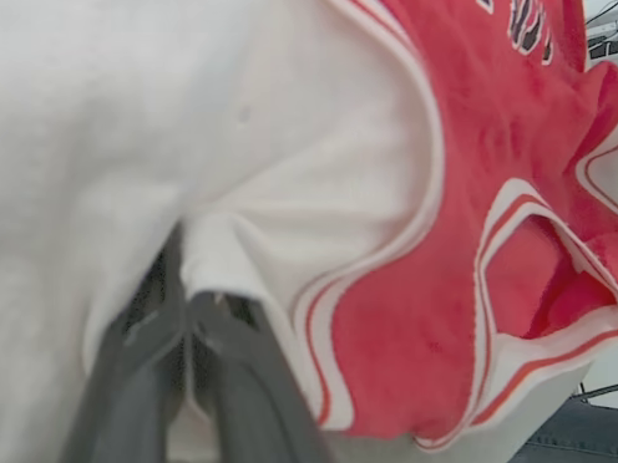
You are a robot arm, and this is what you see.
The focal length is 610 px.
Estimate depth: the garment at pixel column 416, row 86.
0.133 m
